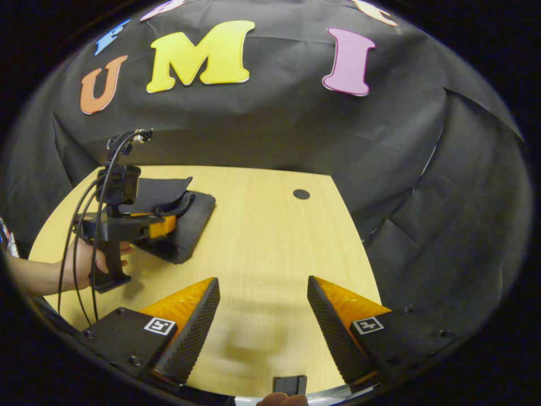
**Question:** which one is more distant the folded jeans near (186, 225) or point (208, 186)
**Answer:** point (208, 186)

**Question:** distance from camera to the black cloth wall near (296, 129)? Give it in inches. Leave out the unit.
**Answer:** 21.2

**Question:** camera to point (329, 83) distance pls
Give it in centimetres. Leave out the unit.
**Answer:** 39.5

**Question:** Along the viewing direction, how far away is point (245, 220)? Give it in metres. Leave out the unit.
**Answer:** 0.474

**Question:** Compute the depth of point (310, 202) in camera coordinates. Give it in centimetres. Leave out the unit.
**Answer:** 56.1

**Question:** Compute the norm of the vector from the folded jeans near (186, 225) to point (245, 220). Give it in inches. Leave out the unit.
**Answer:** 6.1

